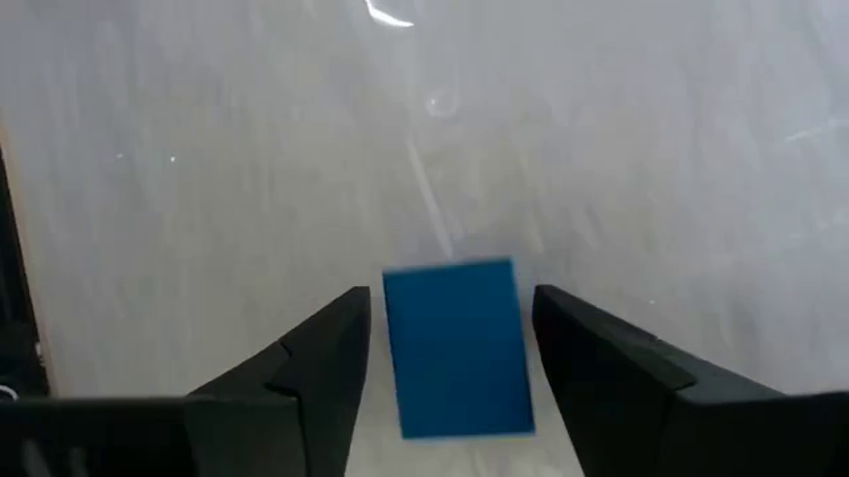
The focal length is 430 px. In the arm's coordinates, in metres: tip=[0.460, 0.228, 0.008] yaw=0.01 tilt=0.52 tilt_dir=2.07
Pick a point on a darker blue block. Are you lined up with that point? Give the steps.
Darker blue block: at (457, 351)
Where the gripper would land: (462, 310)
Offset right in the picture ≈ 0.003 m
Offset up in the picture ≈ -0.007 m
Picture right, in the arm's axes = (cos(yaw), sin(yaw)) = (cos(0.01), sin(0.01)) = (1.000, 0.010)
Picture up, in the arm's axes = (-sin(yaw), cos(yaw)) = (-0.010, 1.000)
Move = offset right · picture right + offset up · picture up = 0.003 · (1.000, 0.010) + (-0.007) · (-0.010, 1.000) = (0.003, -0.007) m
Target = tip + move = (0.460, 0.228) + (0.003, -0.007) = (0.463, 0.221) m
Distance to move = √(0.003² + (-0.007)²) = 0.008 m
Lined up (within 0.02 m)? 0.008 < 0.02, so yes
